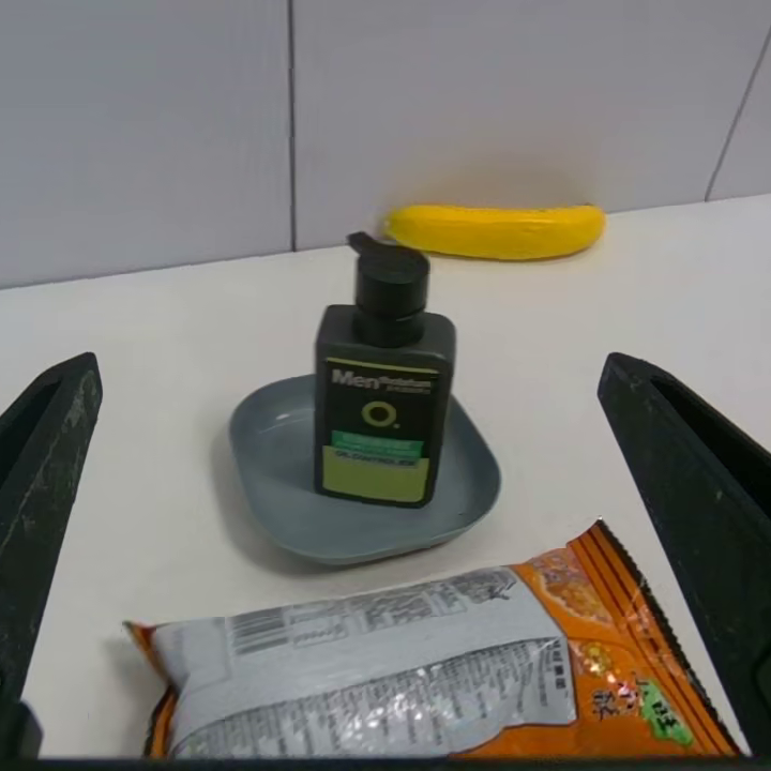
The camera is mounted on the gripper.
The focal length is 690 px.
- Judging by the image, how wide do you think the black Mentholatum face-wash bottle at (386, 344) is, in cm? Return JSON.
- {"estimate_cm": 6.1}
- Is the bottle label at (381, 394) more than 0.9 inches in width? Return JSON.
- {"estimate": true}
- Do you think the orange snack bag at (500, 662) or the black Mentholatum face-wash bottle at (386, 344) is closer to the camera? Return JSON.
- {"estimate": "orange snack bag"}
